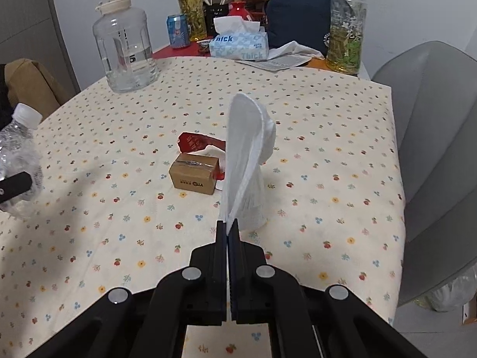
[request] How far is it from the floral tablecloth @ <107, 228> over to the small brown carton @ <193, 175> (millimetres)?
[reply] 111 millimetres
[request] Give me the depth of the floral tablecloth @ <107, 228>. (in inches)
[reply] 8.9 inches
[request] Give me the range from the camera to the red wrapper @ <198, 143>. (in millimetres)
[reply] 250 millimetres
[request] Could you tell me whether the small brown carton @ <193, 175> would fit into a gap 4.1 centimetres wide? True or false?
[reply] false
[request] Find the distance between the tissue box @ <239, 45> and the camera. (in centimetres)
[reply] 50.9 centimetres
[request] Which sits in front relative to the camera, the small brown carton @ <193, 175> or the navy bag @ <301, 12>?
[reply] the small brown carton
